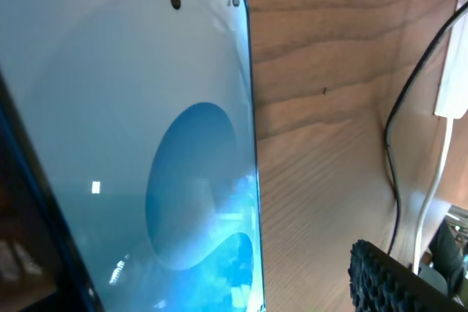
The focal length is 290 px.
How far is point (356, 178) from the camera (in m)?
0.217
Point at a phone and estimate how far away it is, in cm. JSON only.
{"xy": [113, 73], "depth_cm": 7.0}
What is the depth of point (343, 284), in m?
0.268
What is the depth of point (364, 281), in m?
0.088
